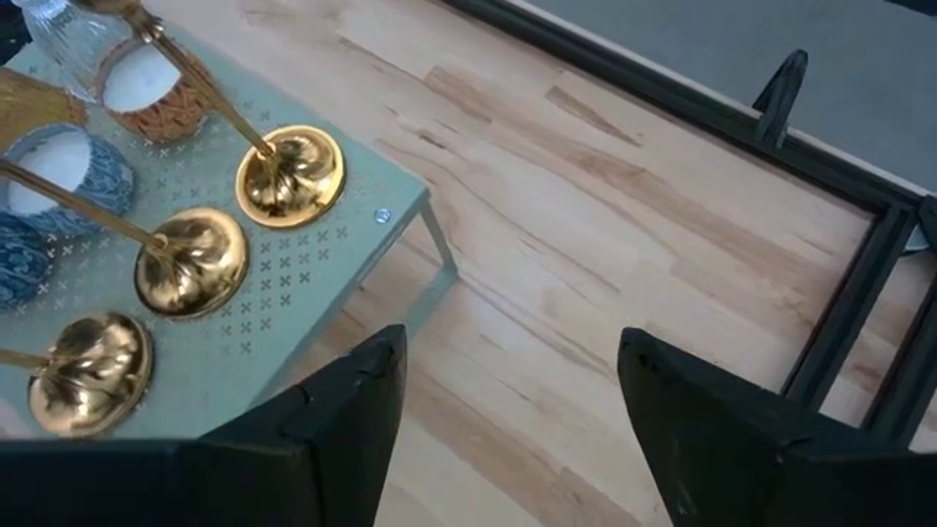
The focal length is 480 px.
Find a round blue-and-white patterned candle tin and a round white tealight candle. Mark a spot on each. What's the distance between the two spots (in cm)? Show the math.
Round blue-and-white patterned candle tin: pixel (24, 256), depth ≈ 26.0 cm
Round white tealight candle: pixel (141, 79), depth ≈ 28.0 cm
Offset across the image ≈ 11.8 cm
Depth offset = 28.0 - 26.0 = 2.0 cm
Distance = sqrt(offset across the image^2 + depth offset^2) = sqrt(11.8^2 + 2.0^2) = 12.0 cm
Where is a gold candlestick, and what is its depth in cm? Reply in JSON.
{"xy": [290, 170], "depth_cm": 27.3}
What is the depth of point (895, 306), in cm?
36.7
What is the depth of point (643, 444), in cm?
9.3
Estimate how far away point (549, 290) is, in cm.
40.2
